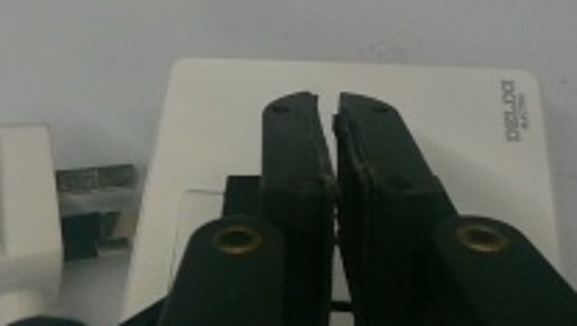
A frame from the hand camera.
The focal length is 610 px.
**Question:** Along the camera's viewing axis, how much farther is the spot at pixel (x=168, y=45) than the strip at (x=464, y=121) in millimeters? Answer in a sentence.
**Answer:** It's 41 millimeters deeper.

**Question:** Not the pixel distance, the real one: how far is the spot at pixel (x=135, y=213) from the strip at (x=464, y=121) in millimeters? Tell me briefly.
**Answer:** Around 75 millimeters.

**Question:** Not the pixel distance, the real one: how far is the spot at pixel (x=168, y=45) from the spot at pixel (x=101, y=9) in millimeters? Tell me briefly.
**Answer:** Straight line: 26 millimeters.

